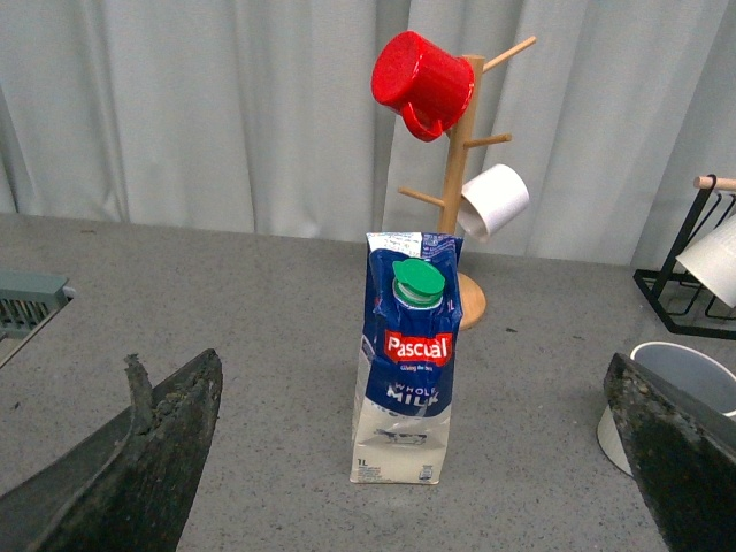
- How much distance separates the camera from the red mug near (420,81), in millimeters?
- Approximately 391 mm
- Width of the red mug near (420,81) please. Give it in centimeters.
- Approximately 9.3 cm
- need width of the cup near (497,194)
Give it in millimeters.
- Approximately 63 mm
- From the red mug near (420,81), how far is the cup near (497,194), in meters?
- Approximately 0.172 m
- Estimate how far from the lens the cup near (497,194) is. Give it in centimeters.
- Approximately 51.0 cm
